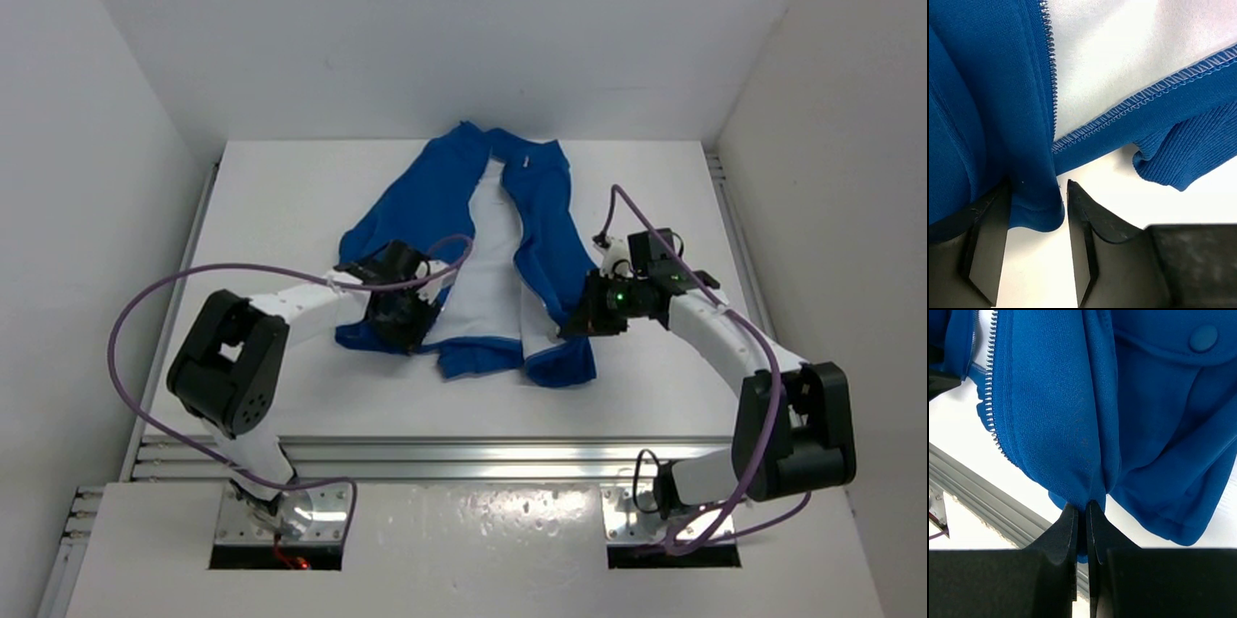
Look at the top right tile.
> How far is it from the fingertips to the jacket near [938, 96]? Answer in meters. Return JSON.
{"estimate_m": 0.073}
